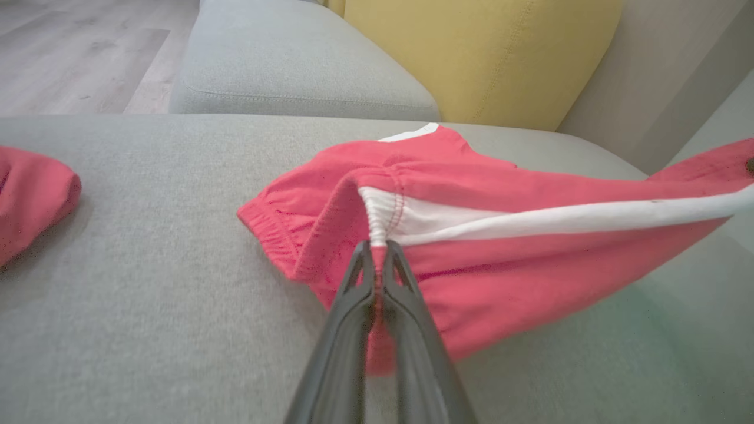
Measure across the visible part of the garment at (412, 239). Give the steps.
True size ≈ 22.8 cm
Edge pixels: (253, 232), (680, 252)
Size in pixels = sqrt((680 - 253)^2 + (252 - 232)^2) = 427 px
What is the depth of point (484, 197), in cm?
12.0
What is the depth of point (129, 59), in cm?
132.6
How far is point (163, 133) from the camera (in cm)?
29.8
